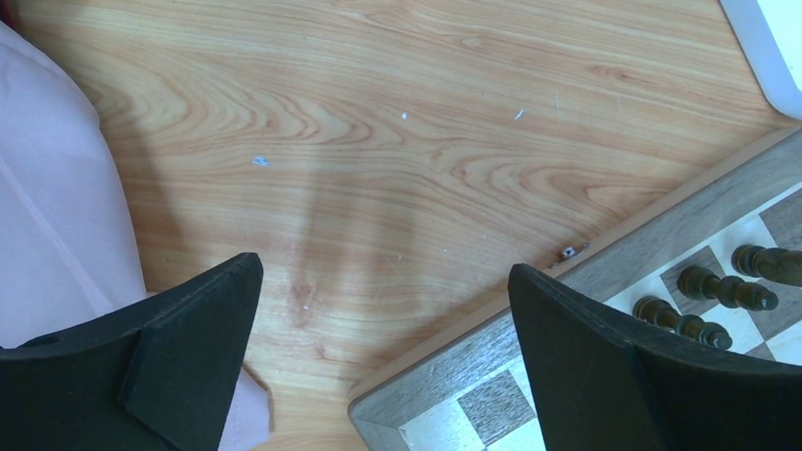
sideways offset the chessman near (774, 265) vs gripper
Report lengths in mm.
Just about 182 millimeters right.
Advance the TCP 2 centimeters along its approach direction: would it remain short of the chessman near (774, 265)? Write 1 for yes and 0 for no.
1
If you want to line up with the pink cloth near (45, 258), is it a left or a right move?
That's left.
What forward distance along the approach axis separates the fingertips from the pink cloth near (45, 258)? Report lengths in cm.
About 2.1 centimeters.
